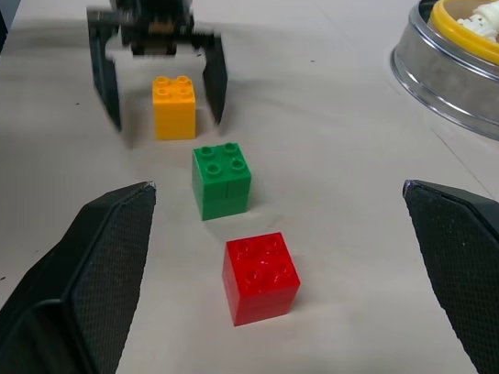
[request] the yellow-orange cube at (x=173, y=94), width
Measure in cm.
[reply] Around 2.9 centimeters, I'd say.
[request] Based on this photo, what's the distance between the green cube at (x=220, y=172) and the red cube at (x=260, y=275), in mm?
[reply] That's roughly 67 millimeters.
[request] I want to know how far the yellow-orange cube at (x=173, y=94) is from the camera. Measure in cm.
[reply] The yellow-orange cube at (x=173, y=94) sits about 26.0 centimeters away.
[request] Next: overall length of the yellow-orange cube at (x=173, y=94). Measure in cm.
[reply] 4.4 centimeters end to end.
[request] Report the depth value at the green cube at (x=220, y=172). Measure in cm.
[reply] 21.5 centimeters, roughly.
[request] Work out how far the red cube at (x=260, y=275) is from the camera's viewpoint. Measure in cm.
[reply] About 17.1 centimeters from the camera.
